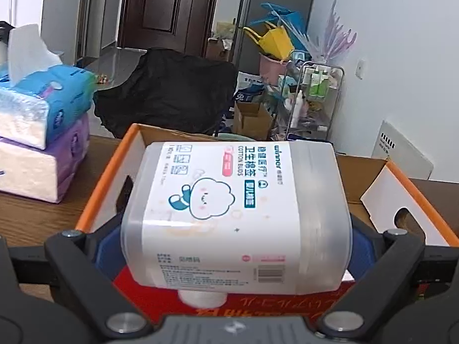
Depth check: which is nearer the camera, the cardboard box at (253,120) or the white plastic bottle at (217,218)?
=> The white plastic bottle.
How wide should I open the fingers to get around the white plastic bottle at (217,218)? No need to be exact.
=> 7 centimetres.
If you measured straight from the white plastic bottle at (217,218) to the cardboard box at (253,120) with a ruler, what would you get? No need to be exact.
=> 214 centimetres.
